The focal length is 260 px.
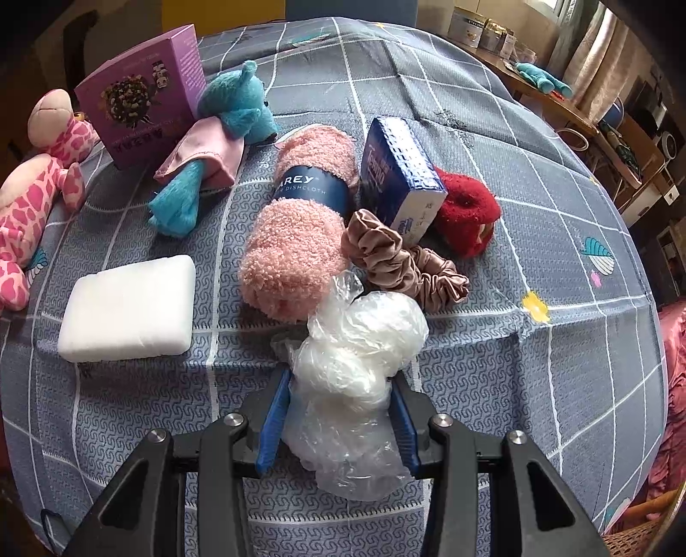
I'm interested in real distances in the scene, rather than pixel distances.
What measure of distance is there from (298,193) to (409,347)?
0.300 feet

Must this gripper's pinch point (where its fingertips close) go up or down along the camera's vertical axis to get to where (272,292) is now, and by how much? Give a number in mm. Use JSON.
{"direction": "up", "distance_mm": 40}

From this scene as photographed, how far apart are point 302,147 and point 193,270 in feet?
0.326

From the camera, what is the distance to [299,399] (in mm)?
93

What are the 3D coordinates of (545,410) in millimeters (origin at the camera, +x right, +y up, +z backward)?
(132, -70, -117)

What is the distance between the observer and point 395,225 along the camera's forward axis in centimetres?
13.2

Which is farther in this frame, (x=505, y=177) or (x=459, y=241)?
(x=505, y=177)

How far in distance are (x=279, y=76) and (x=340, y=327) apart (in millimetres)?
368

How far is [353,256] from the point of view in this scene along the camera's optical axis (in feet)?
0.367

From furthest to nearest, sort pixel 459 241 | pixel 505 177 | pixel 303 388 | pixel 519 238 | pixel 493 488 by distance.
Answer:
pixel 505 177
pixel 519 238
pixel 459 241
pixel 303 388
pixel 493 488

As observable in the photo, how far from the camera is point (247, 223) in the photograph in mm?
154

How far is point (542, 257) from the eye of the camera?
16.7 centimetres

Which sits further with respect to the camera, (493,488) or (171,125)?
(171,125)

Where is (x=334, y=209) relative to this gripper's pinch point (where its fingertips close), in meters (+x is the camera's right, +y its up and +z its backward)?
(-0.002, 0.082, 0.000)

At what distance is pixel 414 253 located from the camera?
0.139 metres

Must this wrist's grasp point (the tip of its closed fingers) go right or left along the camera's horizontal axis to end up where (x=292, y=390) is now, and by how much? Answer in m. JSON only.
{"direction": "left", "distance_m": 0.019}

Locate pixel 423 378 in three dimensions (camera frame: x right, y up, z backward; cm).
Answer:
(4.4, -4.0, -12.4)

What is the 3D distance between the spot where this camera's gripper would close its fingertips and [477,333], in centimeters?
8.1

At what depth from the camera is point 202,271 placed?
0.142 m

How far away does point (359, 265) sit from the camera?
113 mm

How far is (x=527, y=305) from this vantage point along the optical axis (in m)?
0.146

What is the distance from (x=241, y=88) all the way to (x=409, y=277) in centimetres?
17.5

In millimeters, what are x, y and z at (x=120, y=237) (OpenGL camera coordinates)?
(-168, 48, -149)

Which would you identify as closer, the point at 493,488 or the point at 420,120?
the point at 493,488

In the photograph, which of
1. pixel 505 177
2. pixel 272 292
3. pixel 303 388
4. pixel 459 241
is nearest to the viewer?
pixel 303 388

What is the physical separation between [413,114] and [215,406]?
30.7cm

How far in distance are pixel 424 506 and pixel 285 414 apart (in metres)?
0.089
